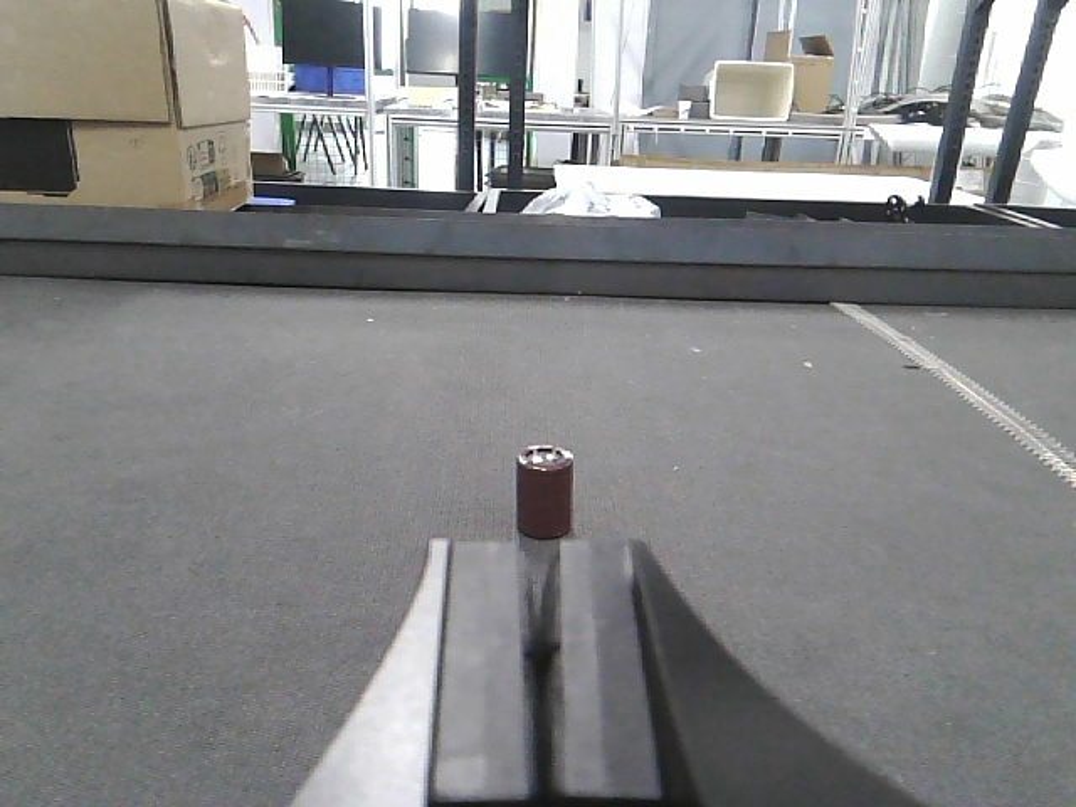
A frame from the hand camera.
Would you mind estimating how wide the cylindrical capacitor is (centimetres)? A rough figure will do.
3cm

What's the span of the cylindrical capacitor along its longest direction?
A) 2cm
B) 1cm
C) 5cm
C

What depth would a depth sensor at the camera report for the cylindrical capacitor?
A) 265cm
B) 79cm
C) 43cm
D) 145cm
C

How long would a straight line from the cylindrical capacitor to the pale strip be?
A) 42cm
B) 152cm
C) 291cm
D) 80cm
A

